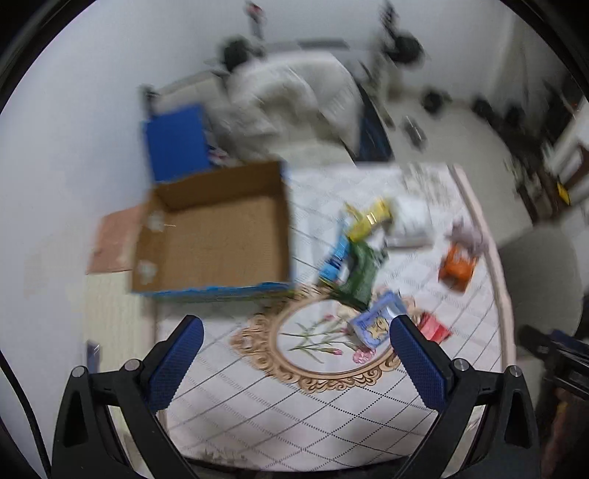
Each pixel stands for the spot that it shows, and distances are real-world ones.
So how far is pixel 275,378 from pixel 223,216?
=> 14.5 inches
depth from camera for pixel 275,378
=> 14.8 inches
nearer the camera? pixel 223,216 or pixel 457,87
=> pixel 223,216
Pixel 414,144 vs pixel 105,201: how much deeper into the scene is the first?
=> 33.4 inches
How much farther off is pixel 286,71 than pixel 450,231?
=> 8.7 inches
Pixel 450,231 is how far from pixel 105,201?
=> 42.9 inches
